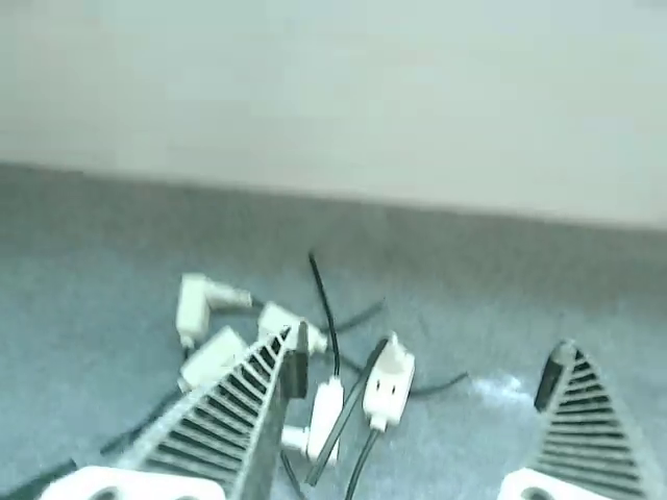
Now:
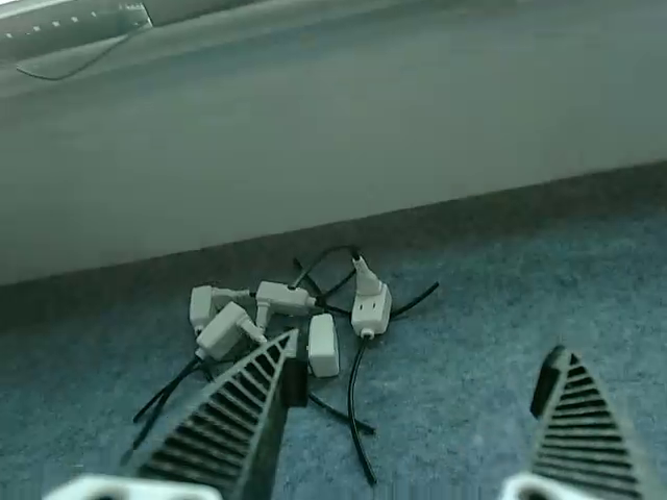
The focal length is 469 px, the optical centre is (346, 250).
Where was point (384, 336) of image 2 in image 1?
[395, 428]
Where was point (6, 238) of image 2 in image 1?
out of view
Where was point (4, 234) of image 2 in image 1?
out of view
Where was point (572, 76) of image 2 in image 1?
out of view
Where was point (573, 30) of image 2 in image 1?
out of view
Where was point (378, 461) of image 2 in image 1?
out of view
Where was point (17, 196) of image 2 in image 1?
out of view
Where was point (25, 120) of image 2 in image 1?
out of view
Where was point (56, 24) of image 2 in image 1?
out of view
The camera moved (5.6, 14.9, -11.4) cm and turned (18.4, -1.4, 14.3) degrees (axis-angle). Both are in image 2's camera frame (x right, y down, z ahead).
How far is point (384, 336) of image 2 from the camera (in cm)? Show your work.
Match in image 1: (395, 428)
Lens distortion: small
Without the rotation = (395, 428) rotated by (-18.4, 1.4, -14.3) degrees = (490, 607)
Parallax in y = 607 − 336 = 271 px
Pixels from centre = 607 − 250 = 357 px
Depth = (focal length × move down − pixels from centre × move ahead) ÷ parallax = (469 × 14.9 − 357 × (-11.4)) ÷ 271 = (6988.1 − (-4069.8)) ÷ 271 = 11057.9 ÷ 271 = 40.8 cm
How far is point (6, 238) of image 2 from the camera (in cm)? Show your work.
Match in image 1: out of view, so can't triangulate
Estimated depth ≈ 62.3 cm
